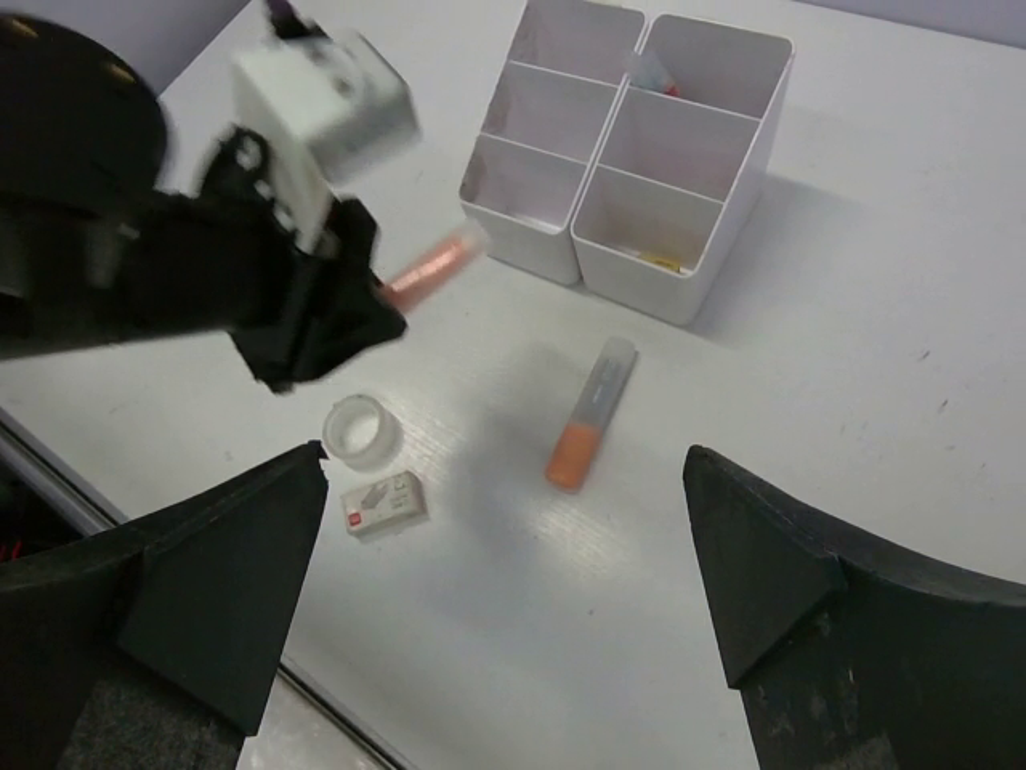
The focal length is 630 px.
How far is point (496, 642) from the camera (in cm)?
40.4
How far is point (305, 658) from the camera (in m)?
0.424
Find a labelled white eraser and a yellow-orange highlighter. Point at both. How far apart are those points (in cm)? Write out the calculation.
Labelled white eraser: pixel (382, 504), depth ≈ 44.1 cm
Yellow-orange highlighter: pixel (574, 449), depth ≈ 42.7 cm
Gap across the image ≈ 14.0 cm
Depth gap = 44.1 - 42.7 = 1.4 cm
Total distance = sqrt(gap across the image^2 + depth gap^2) = sqrt(14.0^2 + 1.4^2) = 14.1 cm
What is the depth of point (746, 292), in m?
0.467
